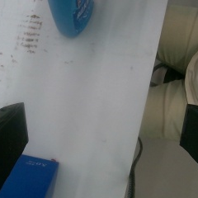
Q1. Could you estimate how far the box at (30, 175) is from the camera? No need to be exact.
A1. 266mm

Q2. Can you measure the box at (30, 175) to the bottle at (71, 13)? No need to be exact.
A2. 243mm

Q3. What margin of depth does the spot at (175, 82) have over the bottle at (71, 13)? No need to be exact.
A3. 283mm

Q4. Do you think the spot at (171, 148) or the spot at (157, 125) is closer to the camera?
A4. The spot at (157, 125)

